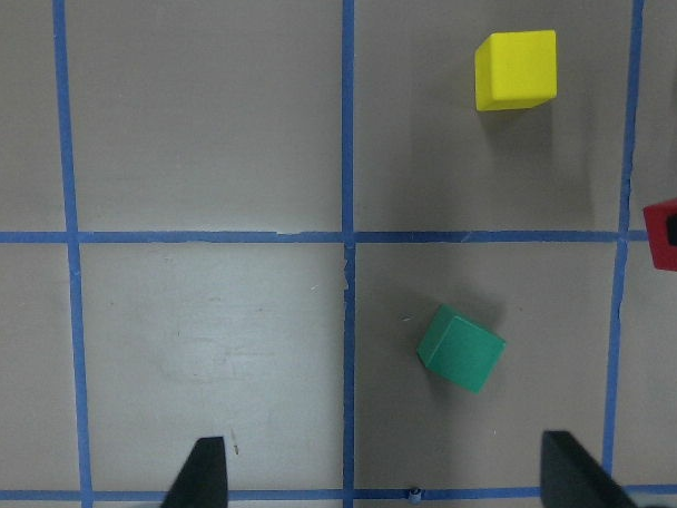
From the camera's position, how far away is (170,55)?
0.432m

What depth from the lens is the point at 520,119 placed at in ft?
1.450

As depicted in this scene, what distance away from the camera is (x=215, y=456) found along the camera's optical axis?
0.134 metres

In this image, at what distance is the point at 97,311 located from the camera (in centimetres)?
45.4

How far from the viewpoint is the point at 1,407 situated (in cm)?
46.2

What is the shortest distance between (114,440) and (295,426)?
0.543ft

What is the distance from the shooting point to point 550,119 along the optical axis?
0.442 metres

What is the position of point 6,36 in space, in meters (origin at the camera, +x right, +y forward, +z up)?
(-0.276, 0.428, 0.181)

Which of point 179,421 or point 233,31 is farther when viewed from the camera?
point 179,421

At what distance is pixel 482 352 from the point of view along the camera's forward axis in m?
0.411

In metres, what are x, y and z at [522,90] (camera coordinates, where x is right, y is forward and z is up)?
(0.139, 0.391, 0.123)

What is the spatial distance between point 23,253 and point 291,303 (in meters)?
0.236

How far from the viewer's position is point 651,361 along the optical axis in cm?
46.7

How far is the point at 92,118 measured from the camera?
43.7cm

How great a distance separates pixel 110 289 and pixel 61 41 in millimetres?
210

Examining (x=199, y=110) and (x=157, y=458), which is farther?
(x=157, y=458)

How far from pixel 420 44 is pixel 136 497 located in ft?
1.562

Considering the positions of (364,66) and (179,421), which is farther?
(179,421)

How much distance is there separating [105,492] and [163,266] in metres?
0.219

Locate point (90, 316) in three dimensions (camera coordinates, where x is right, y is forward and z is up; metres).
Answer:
(-0.218, 0.454, -0.055)

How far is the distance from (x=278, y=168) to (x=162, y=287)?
0.480ft
